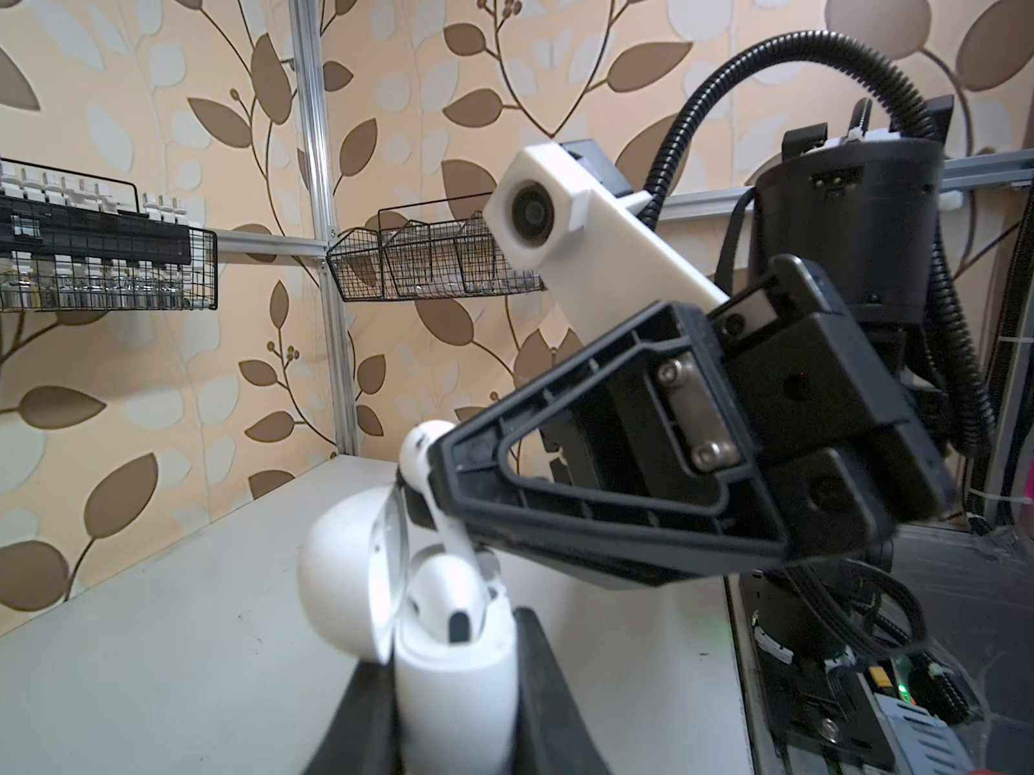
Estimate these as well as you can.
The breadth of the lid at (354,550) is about 2.0 centimeters.
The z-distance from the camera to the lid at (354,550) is 7.6 centimeters.
